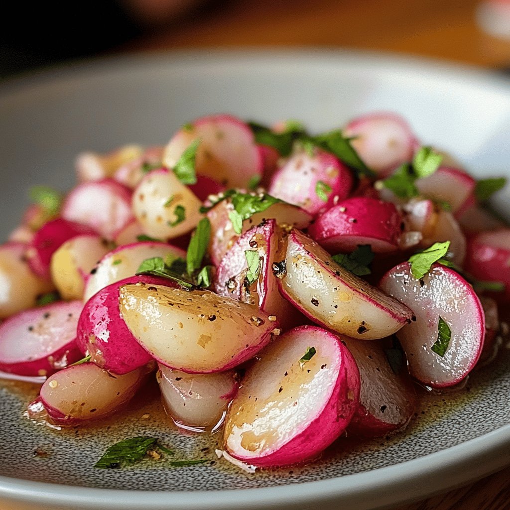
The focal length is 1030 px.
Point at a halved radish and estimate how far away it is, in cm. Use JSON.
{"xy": [193, 327], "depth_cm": 19.6}
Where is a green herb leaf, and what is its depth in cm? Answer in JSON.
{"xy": [125, 452], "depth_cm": 20.1}
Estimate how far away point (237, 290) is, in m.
0.207
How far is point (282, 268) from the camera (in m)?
0.204
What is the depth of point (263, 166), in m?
0.260
